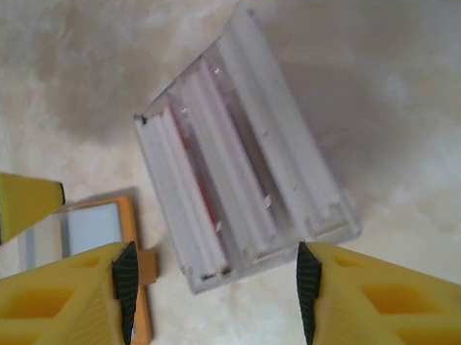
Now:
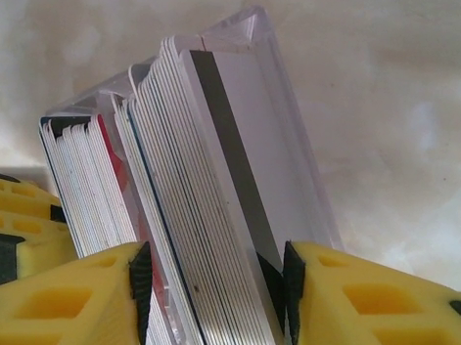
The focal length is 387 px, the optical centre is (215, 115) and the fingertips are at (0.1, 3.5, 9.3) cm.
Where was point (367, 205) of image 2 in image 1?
[368, 160]
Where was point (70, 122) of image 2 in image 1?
[152, 114]
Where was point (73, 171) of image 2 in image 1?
[156, 148]
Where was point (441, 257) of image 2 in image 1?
[435, 188]
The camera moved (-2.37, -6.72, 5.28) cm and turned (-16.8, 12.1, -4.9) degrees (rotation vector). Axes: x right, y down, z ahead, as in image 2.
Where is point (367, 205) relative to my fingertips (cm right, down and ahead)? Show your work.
In image 1: (368, 160)
Lens distortion: small
Corrected for the turn = (368, 160) rotated by (16.8, -12.1, 4.9) degrees = (280, 55)
Disparity in y = 55 − 205 = -150 px
Pixels from centre = 55 − 115 = -60 px
Depth = (focal length × move down − pixels from centre × move ahead) ÷ disparity = (387 × (-6.72) − (-60) × 5.28) ÷ (-150) = (-2600.64 − (-316.8)) ÷ (-150) = -2283.84 ÷ (-150) = 15.2 cm
Right of the camera = (x − centre x) × depth ÷ focal length = (367 − 215) × 15.2 ÷ 387 = 6.0 cm
Down from the camera = (y − centre y) × depth ÷ focal length = (205 − 115) × 15.2 ÷ 387 = 3.5 cm
Offset = (right, down, depth) − fingertips = (6.0, 3.5, 15.2) − (0.1, 3.5, 9.3) = (5.9, 0.0, 5.9) cm
Would closing now pinch that exact spot? no
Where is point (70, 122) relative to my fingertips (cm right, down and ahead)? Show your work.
In image 1: (152, 114)
Lens distortion: small
Corrected for the turn = (152, 114) rotated by (16.8, -12.1, 4.9) degrees = (63, -17)
Disparity in y = -17 − 122 = -139 px
Pixels from centre = -17 − 115 = -132 px
Depth = (focal length × move down − pixels from centre × move ahead) ÷ disparity = (387 × (-6.72) − (-132) × 5.28) ÷ (-139) = (-2600.64 − (-696.96)) ÷ (-139) = -1903.68 ÷ (-139) = 13.7 cm
Right of the camera = (x − centre x) × depth ÷ focal length = (70 − 215) × 13.7 ÷ 387 = -5.1 cm
Down from the camera = (y − centre y) × depth ÷ focal length = (122 − 115) × 13.7 ÷ 387 = 0.2 cm
Offset = (right, down, depth) − fingertips = (-5.1, 0.2, 13.7) − (0.1, 3.5, 9.3) = (-5.2, -3.3, 4.4) cm
Would closing now pinch that exact spot? no
